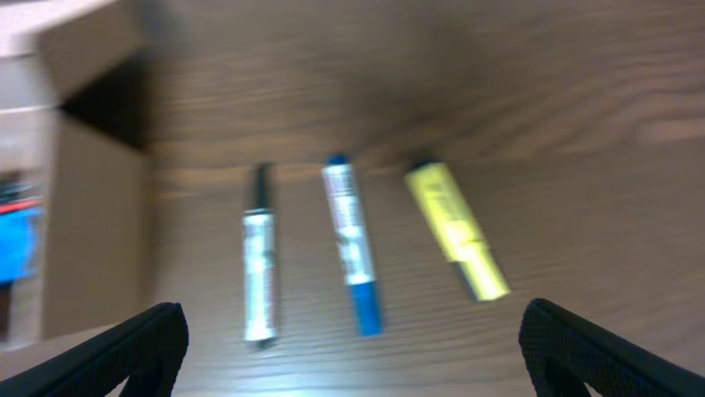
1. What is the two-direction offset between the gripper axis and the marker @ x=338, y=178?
Left by 0.4 inches, down by 1.4 inches
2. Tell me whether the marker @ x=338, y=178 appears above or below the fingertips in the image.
Above
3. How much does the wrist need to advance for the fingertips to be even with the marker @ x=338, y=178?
~7.7 inches
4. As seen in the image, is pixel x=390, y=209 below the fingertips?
No
